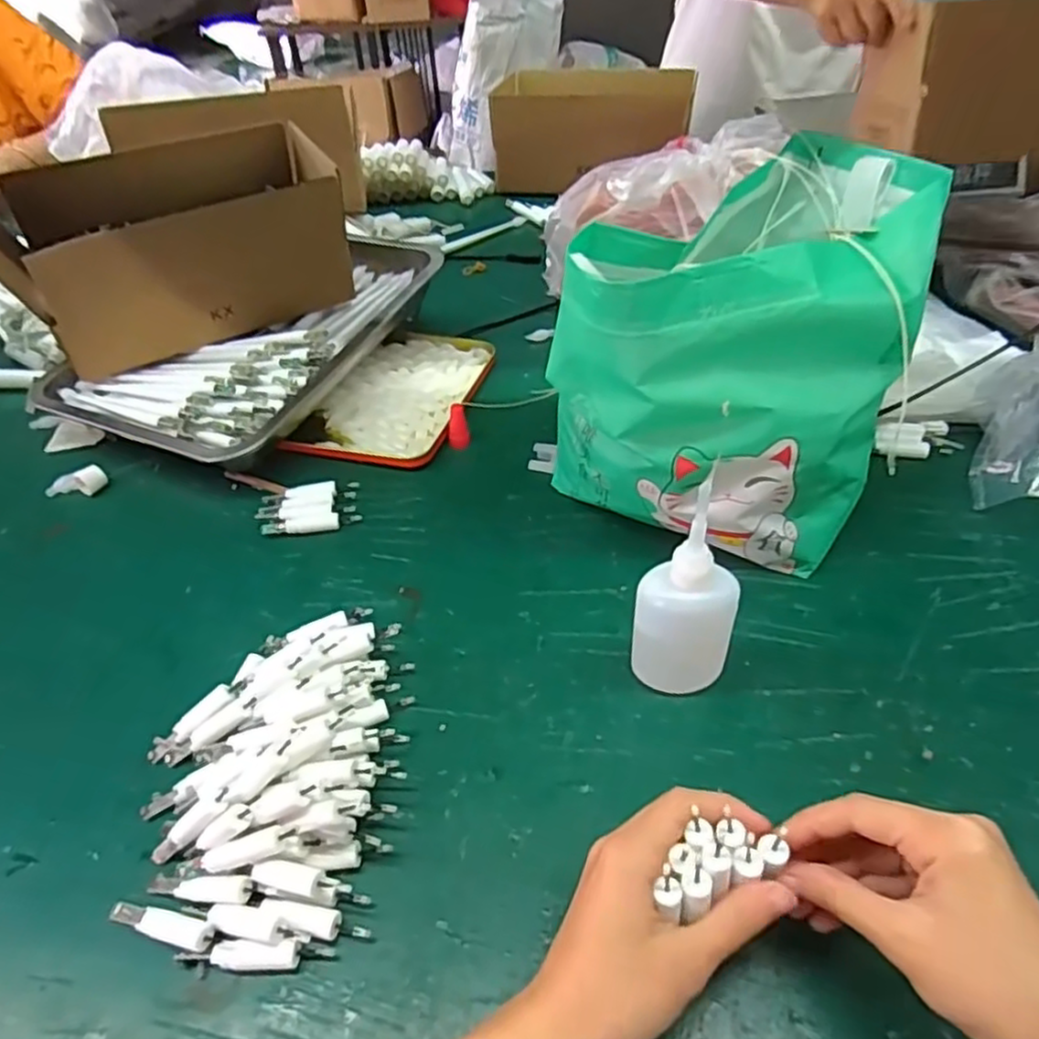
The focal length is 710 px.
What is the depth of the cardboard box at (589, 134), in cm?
107.5
